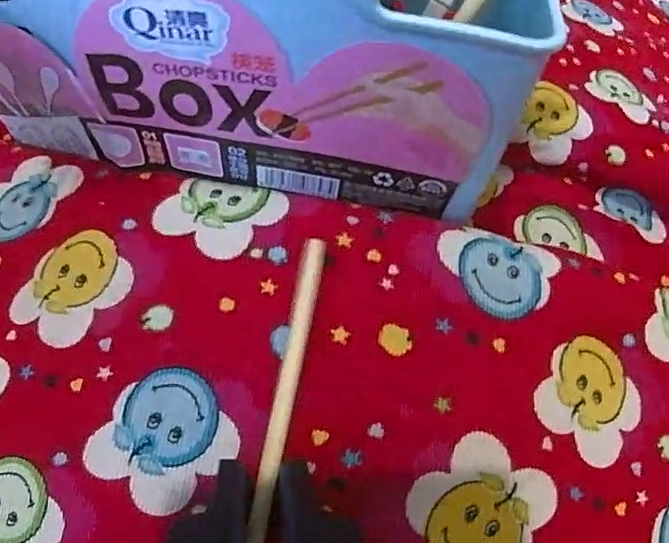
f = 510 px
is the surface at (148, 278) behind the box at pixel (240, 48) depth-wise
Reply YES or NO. YES
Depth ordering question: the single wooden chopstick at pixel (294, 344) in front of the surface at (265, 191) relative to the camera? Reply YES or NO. YES
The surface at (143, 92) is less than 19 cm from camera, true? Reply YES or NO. YES
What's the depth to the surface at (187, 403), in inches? That's 5.0 in.
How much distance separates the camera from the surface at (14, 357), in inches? 5.1 in from the camera.
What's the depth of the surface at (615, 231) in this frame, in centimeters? That's 17.9 cm.
